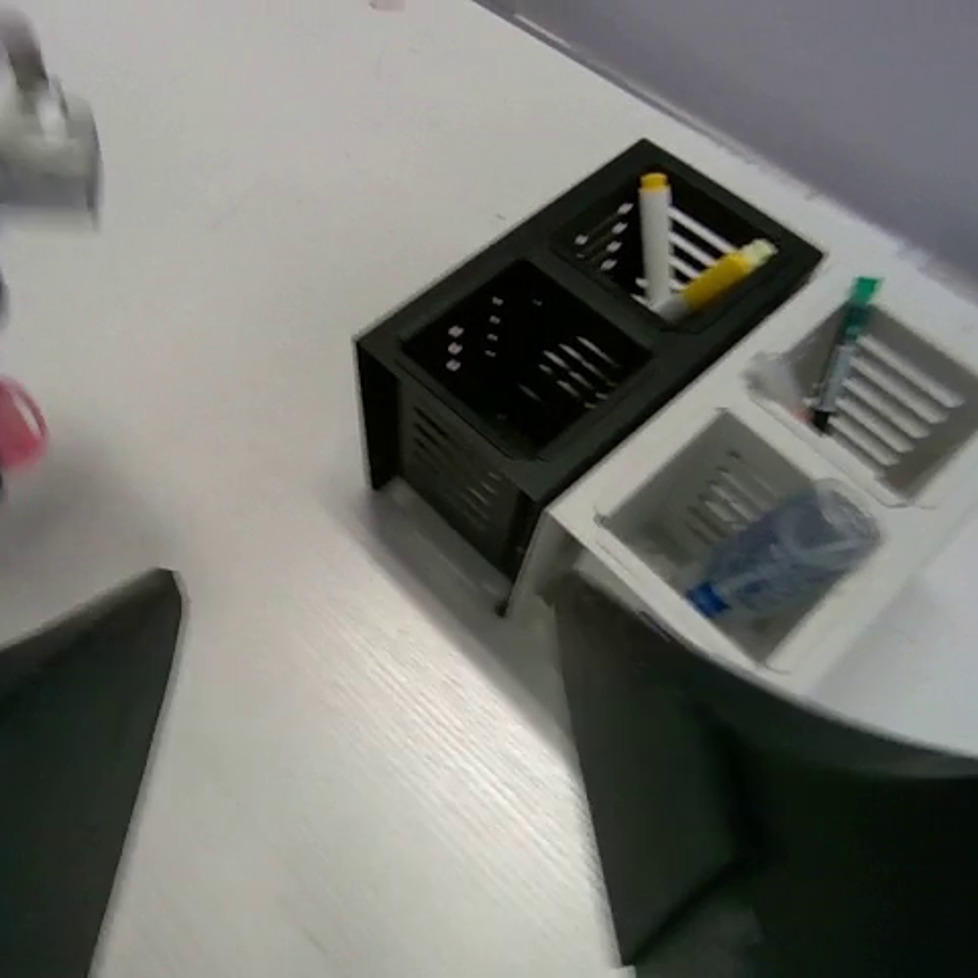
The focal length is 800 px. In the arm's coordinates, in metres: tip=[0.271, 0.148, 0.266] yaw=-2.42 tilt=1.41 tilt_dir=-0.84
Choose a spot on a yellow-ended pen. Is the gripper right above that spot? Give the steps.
Yellow-ended pen: at (740, 263)
Where the gripper would land: (402, 806)
Gap right in the image ≈ 0.152 m
Gap up in the image ≈ 0.207 m
Image right, in the arm's axes = (cos(yaw), sin(yaw)) = (cos(-2.42), sin(-2.42)) = (-0.751, -0.661)
Image up, in the arm's axes = (-sin(yaw), cos(yaw)) = (0.661, -0.751)
Move = gap right × image right + gap up × image up = 0.152 × (-0.751, -0.661) + 0.207 × (0.661, -0.751) = (0.023, -0.256) m
Goal = tip + move = (0.271, 0.148) + (0.023, -0.256) = (0.294, -0.108) m
Distance to move = √(0.023² + (-0.256)²) = 0.257 m
Lined up (within 0.02 m)? 0.257 ≥ 0.02, so no
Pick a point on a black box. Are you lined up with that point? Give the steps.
Black box: at (532, 357)
Where the gripper would land: (402, 806)
Gap right in the image ≈ 0.065 m
Gap up in the image ≈ 0.198 m
Image right, in the arm's axes = (cos(yaw), sin(yaw)) = (cos(-2.42), sin(-2.42)) = (-0.751, -0.661)
Image up, in the arm's axes = (-sin(yaw), cos(yaw)) = (0.661, -0.751)
Move = gap right × image right + gap up × image up = 0.065 × (-0.751, -0.661) + 0.198 × (0.661, -0.751) = (0.082, -0.192) m
Goal = tip + move = (0.271, 0.148) + (0.082, -0.192) = (0.353, -0.044) m
Distance to move = √(0.082² + (-0.192)²) = 0.209 m
Lined up (within 0.02 m)? 0.209 ≥ 0.02, so no
